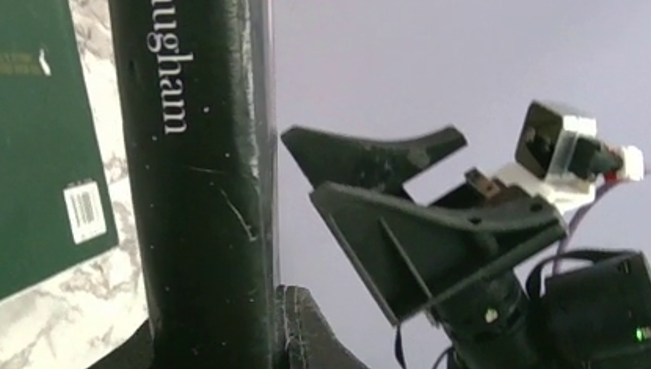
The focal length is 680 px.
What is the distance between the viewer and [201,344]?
8.7 cm

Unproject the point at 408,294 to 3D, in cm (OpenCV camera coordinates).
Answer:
(4.2, 5.6, 35.0)

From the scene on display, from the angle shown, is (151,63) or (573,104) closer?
(151,63)

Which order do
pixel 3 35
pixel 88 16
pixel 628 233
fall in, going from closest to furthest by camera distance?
pixel 3 35
pixel 88 16
pixel 628 233

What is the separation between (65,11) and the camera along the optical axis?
1.349ft

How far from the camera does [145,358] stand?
0.313 ft

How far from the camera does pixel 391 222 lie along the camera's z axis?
1.124ft

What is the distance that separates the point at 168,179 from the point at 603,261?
1.268 feet

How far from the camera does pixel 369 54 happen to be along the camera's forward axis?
2.680 ft

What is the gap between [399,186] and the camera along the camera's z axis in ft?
1.478

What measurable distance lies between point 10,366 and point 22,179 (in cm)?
18.1

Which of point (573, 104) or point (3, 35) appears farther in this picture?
point (573, 104)

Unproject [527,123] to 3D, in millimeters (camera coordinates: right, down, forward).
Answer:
(124, -37, 433)

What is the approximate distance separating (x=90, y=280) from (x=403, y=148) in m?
0.290

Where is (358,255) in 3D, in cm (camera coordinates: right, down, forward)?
(1.6, 3.6, 34.2)

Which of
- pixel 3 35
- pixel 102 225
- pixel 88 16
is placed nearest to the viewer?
pixel 3 35

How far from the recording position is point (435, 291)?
34.8cm

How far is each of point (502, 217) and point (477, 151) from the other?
45.3 cm

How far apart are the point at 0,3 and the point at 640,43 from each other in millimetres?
625

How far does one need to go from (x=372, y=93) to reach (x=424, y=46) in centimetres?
7.9

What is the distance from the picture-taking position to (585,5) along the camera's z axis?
0.745m

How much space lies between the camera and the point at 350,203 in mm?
335

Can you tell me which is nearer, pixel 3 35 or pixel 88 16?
pixel 3 35
